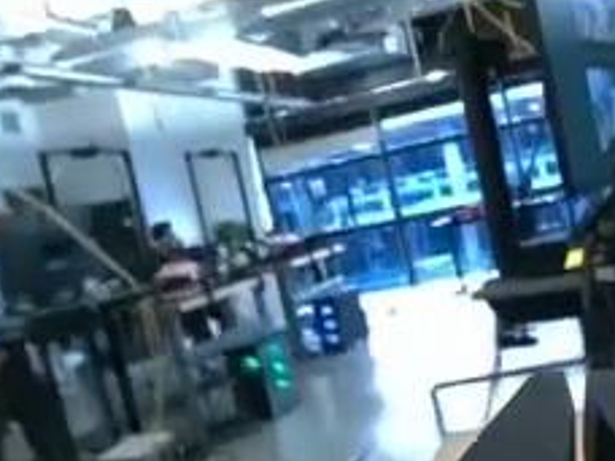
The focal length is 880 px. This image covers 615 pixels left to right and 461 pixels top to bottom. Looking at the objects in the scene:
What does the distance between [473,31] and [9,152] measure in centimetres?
479.5

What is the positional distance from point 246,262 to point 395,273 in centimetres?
87.7

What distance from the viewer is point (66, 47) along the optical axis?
567.7 centimetres

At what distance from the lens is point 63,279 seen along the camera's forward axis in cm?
492.8

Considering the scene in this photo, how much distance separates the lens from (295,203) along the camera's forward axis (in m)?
5.336

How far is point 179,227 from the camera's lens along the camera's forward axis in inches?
214.79

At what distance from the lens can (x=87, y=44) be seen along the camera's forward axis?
5.712m

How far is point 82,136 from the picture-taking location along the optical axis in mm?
5742

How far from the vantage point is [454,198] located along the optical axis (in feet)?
16.767

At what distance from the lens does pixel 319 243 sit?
527.9cm

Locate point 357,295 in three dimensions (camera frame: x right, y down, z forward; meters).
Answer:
(0.316, 0.385, 5.242)

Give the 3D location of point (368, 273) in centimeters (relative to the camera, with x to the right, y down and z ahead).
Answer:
(38.0, 25.8, 524.4)

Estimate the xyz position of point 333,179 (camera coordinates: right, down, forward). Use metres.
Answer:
(0.176, -0.304, 5.293)

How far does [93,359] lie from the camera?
5040 millimetres
